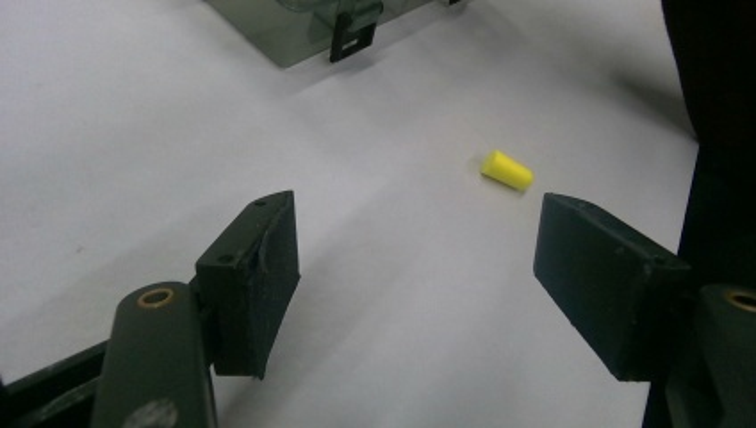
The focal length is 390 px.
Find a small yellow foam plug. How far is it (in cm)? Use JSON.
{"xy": [501, 168], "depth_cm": 18.3}
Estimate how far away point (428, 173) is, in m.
0.179
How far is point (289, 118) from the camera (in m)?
0.166
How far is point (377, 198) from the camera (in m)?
0.162
